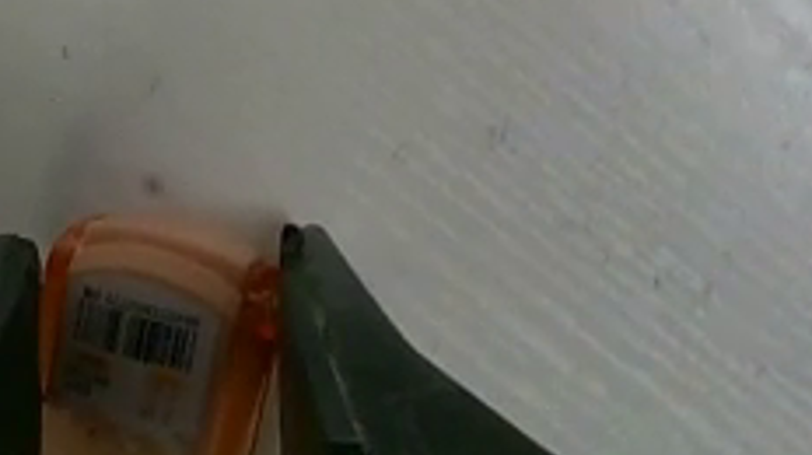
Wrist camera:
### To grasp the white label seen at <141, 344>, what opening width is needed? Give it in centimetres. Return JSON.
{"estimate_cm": 1.6}

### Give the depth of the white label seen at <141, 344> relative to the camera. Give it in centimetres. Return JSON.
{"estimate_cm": 14.1}

